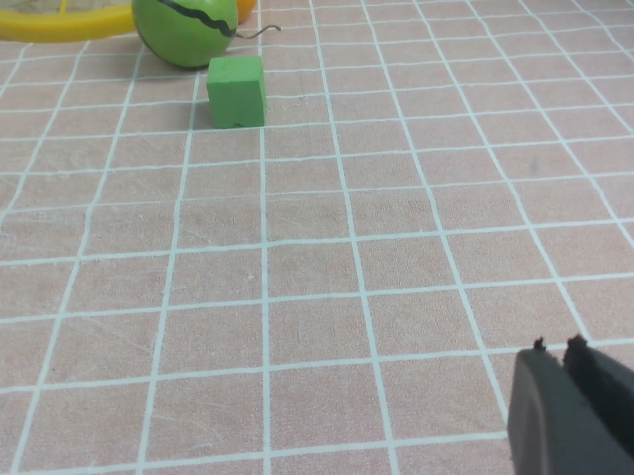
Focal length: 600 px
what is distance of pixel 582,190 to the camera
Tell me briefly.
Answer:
Roughly 34.0 cm.
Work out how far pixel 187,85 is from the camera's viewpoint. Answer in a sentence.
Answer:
Its depth is about 44.3 cm.
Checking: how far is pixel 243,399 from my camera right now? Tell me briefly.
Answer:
About 24.9 cm.
